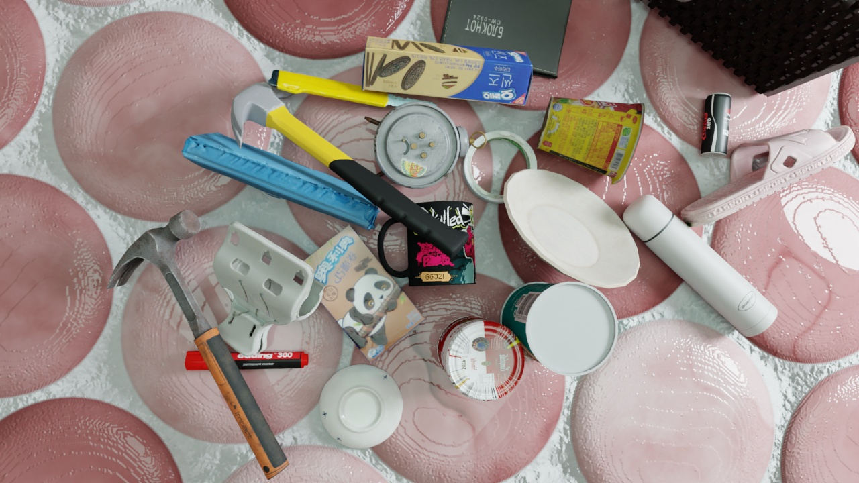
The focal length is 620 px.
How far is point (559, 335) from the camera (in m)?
0.672
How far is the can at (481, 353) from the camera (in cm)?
72.7
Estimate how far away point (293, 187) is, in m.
0.709
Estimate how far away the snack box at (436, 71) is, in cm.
76.6
